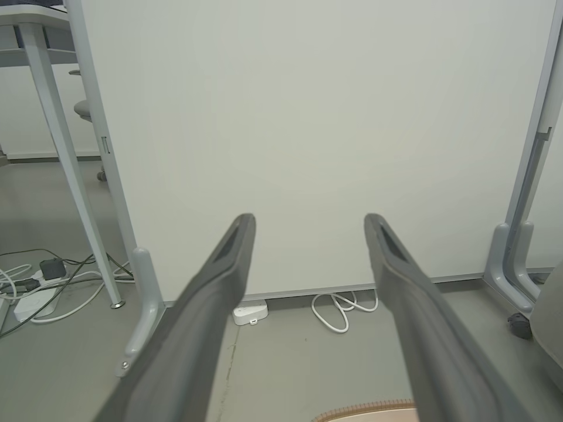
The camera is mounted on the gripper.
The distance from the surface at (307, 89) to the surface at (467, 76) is 0.356 meters.
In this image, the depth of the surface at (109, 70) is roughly 0.582 meters.
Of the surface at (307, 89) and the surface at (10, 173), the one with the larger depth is the surface at (10, 173).
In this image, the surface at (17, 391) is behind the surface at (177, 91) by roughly 0.090 meters.
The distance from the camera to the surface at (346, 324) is 0.771 meters.
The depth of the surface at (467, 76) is 0.571 meters.
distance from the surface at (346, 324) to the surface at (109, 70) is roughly 0.798 meters
